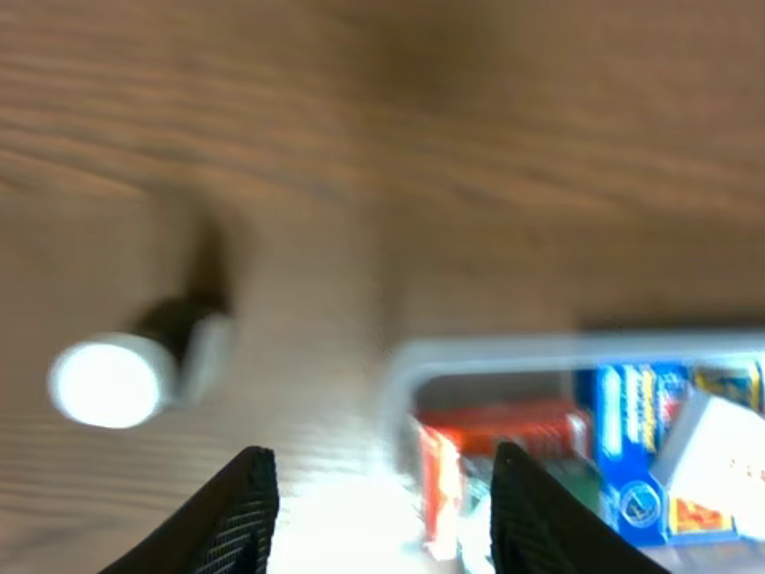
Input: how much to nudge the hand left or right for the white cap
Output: 0.086 m to the left
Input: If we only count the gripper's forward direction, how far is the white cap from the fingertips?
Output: 0.074 m
